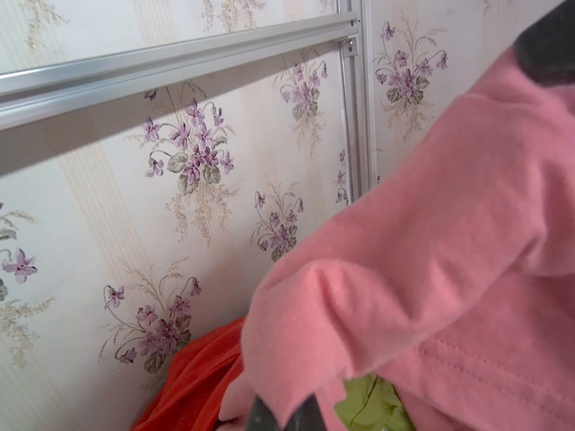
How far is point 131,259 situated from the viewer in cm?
34.4

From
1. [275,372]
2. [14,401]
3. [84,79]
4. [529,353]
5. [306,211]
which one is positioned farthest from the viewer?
[306,211]

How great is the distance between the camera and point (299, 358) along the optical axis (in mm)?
79

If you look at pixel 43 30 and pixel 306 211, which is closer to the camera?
pixel 43 30

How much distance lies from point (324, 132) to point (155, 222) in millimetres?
321

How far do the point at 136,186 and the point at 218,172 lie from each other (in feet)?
0.34

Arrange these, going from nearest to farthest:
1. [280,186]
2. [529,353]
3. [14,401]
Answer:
[529,353], [14,401], [280,186]

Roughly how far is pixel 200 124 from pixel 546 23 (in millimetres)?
342

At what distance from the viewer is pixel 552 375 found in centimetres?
10.7

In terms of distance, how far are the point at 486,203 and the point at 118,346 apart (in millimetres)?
373

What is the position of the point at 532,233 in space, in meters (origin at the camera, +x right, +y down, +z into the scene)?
(0.063, 0.004, 0.083)

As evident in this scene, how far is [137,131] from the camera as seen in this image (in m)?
0.33

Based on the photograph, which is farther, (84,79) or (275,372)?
(84,79)

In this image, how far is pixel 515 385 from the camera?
0.359ft

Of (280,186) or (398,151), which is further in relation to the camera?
(398,151)

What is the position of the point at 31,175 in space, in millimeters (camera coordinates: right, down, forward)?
(-215, -32, 268)

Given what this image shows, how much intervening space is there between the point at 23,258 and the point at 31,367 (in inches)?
3.68

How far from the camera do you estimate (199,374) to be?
334 millimetres

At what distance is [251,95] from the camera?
1.382 ft

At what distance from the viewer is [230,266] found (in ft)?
1.46

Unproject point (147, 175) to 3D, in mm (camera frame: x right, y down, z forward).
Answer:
(-150, -41, 341)

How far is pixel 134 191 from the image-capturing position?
33.4 centimetres

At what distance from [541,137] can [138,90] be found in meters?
0.28
